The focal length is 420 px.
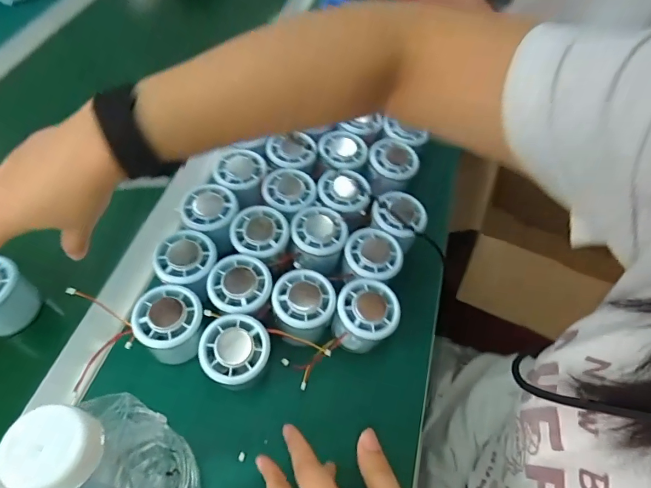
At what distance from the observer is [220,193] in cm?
43.7

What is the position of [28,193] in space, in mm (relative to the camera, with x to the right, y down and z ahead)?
(-189, -32, 266)

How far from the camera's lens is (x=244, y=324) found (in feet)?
1.188

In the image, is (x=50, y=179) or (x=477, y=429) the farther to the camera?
(x=477, y=429)

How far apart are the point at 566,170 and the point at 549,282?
0.415 meters

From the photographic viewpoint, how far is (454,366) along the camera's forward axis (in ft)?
1.927

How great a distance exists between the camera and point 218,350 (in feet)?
1.149

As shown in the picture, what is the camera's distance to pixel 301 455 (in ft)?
1.000

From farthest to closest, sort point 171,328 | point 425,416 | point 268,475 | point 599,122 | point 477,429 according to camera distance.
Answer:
point 425,416 > point 477,429 > point 171,328 > point 268,475 > point 599,122

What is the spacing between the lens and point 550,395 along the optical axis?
0.841 ft

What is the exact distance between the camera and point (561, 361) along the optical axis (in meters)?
0.283

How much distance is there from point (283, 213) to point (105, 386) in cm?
22.3

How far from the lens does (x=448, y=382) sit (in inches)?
22.57

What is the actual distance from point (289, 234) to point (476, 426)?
0.286 meters

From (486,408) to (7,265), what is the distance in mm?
499

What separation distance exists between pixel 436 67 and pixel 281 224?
213 millimetres

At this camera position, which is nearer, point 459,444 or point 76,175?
point 76,175

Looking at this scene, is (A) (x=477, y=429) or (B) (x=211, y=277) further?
(A) (x=477, y=429)

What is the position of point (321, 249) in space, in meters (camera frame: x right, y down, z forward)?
(-0.004, 0.005, 0.417)

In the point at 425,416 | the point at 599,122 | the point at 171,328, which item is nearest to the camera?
the point at 599,122

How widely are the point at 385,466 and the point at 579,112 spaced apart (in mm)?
246

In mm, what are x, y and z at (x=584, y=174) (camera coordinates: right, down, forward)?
(146, -39, 242)

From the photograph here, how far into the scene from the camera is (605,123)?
8.51 inches
